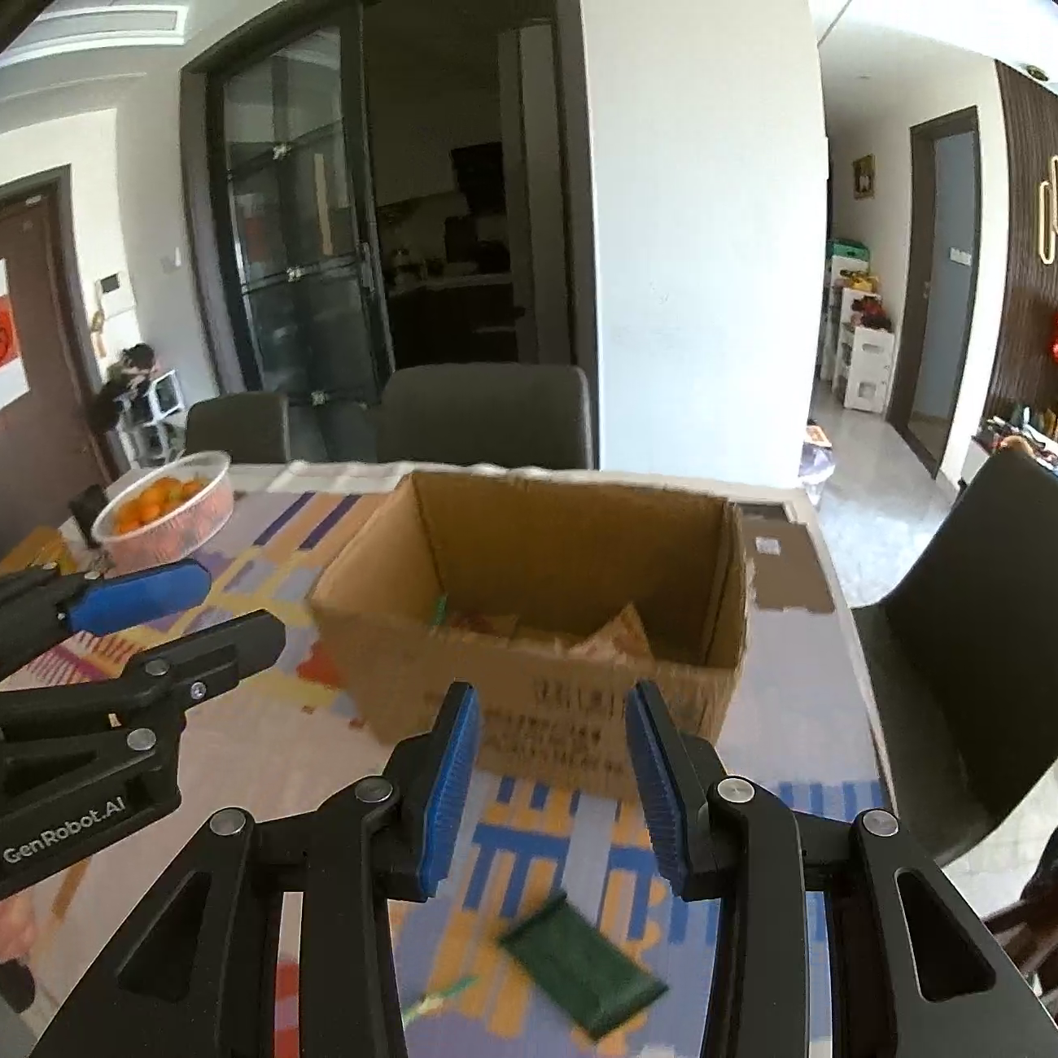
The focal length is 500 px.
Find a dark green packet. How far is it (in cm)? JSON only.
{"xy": [574, 964], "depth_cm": 20.9}
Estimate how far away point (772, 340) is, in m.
1.149
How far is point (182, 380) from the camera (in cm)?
165.4
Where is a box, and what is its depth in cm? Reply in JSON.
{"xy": [556, 556], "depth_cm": 37.1}
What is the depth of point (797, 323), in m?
1.100
